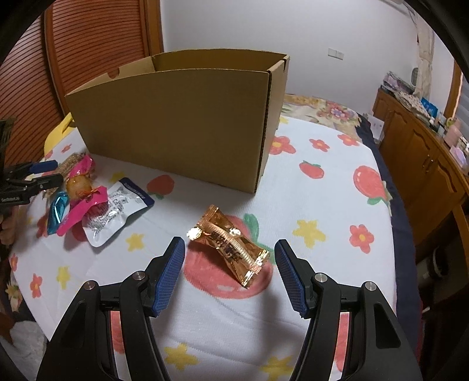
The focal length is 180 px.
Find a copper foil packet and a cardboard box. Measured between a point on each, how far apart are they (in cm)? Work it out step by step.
Copper foil packet: at (245, 258), depth ~ 13.5 cm
Cardboard box: at (196, 114), depth ~ 13.4 cm
Gap in the image plane ~ 12.2 cm
Depth gap = 13.5 - 13.4 = 0.1 cm
Straight-line distance = sqrt(gap in the image plane**2 + depth gap**2) = sqrt(12.2**2 + 0.1**2) = 12.2 cm
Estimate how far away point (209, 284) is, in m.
0.130
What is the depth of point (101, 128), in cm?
18.6
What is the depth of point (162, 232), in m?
0.160
